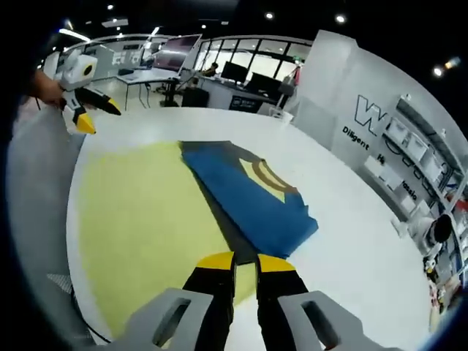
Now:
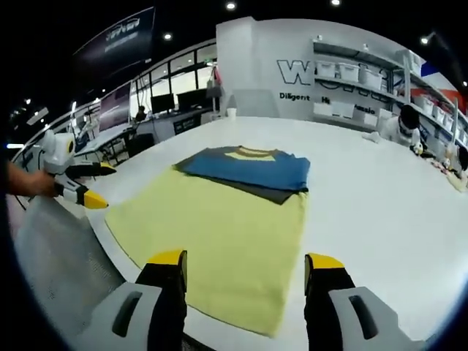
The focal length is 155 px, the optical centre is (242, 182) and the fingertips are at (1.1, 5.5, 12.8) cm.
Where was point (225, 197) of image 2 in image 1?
[193, 214]
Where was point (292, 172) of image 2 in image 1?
[284, 234]
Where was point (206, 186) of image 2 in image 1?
[187, 188]
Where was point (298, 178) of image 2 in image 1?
[285, 245]
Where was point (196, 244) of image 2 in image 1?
[133, 240]
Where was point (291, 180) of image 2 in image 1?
[274, 244]
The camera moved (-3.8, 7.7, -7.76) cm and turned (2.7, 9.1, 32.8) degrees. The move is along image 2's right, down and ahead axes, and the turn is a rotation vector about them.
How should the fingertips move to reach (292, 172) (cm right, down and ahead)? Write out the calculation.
Match in image 1: (284, 234)
Lens distortion: small
Corrected for the turn = (284, 234) rotated by (-2.7, -9.1, -32.8) degrees = (283, 216)
Shift in y = 216 − 172 = 44 px
Pixels from centre = 216 − 182 = 34 px
Depth = (focal length × move down − pixels from centre × move ahead) / shift = (155 × 7.7 − 34 × (-7.76)) / 44 = (1193.5 − (-263.84)) / 44 = 1457.34 / 44 = 33.1 cm
Right of the camera ≈ 10.9 cm
Down from the camera ≈ -2.4 cm
From the fingertips = (right, down, depth) − fingertips = (10.9, -2.4, 33.1) − (1.1, 5.5, 12.8) = (9.8, -7.9, 20.3) cm
Is that point where the fingertips would close? no
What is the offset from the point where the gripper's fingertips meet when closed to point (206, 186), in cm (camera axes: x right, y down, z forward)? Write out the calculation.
Match in image 1: (187, 188)
Lens distortion: small
Corrected for the turn = (187, 188) rotated by (-2.7, -9.1, -32.8) degrees = (174, 234)
Shift in y = 234 − 186 = 48 px
Pixels from centre = 234 − 182 = 52 px
Depth = (focal length × move down − pixels from centre × move ahead) / shift = (155 × 7.7 − 52 × (-7.76)) / 48 = (1193.5 − (-403.52)) / 48 = 1597.02 / 48 = 33.3 cm
Right of the camera = (x − centre x) × depth / focal length = (206 − 242) × 33.3 / 155 = -7.7 cm
Down from the camera = (y − centre y) × depth / focal length = (186 − 182) × 33.3 / 155 = 0.9 cm
From the fingertips = (right, down, depth) − fingertips = (-7.7, 0.9, 33.3) − (1.1, 5.5, 12.8) = (-8.8, -4.6, 20.5) cm
Is that point where the fingertips would close? no
